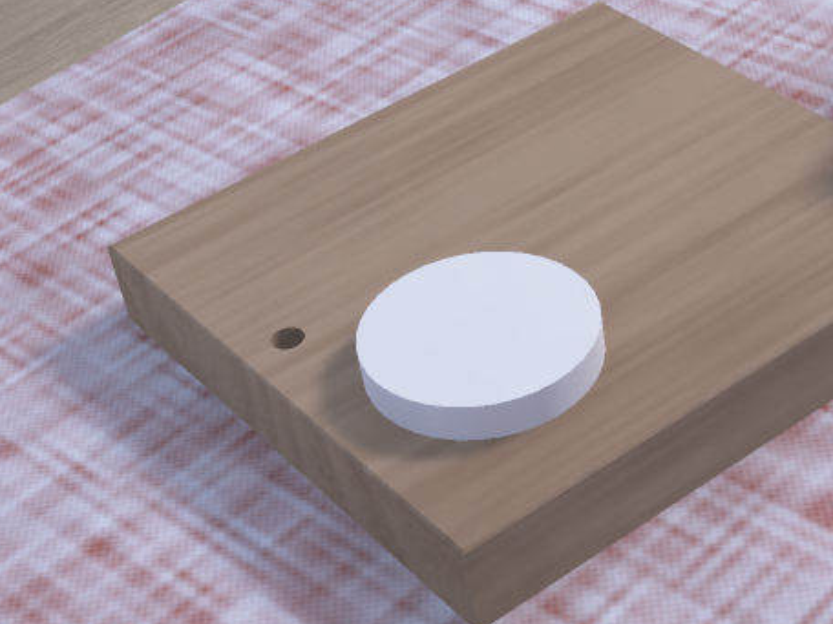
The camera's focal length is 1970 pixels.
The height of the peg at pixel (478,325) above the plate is 0.7 centimeters.
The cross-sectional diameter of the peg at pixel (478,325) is 4.2 centimeters.
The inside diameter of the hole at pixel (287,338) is 0.6 centimeters.
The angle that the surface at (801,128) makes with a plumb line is 90 deg.
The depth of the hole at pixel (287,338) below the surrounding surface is 0.4 centimeters.
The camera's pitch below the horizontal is 37 deg.
